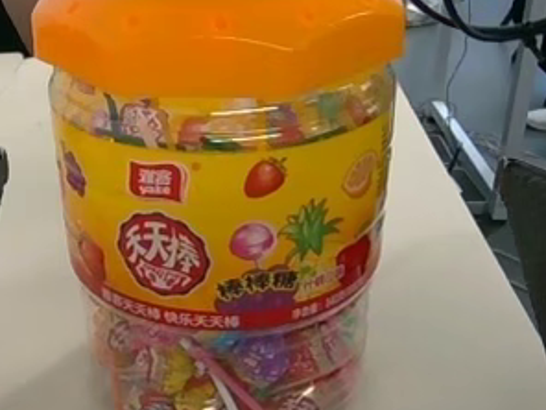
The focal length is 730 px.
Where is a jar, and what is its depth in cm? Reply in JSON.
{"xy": [222, 52], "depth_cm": 20.1}
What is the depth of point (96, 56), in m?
0.213
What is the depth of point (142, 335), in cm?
26.1
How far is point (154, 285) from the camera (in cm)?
24.1
